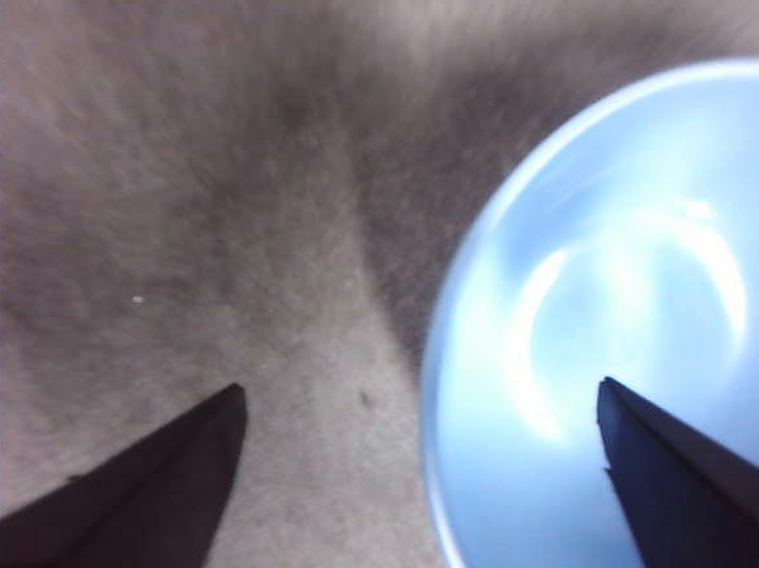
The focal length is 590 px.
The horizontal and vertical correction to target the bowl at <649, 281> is 62 millimetres to the right and 7 millimetres up.
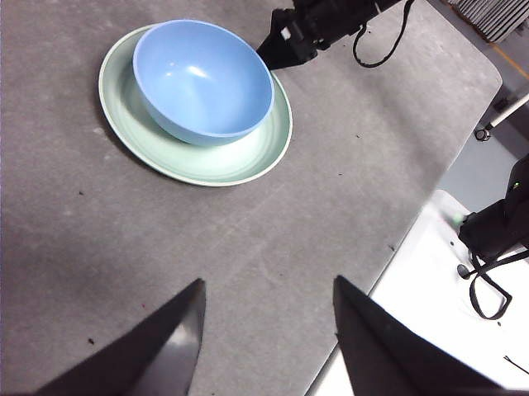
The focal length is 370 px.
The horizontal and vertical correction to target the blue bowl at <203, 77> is 79 millimetres to the left and 49 millimetres up.
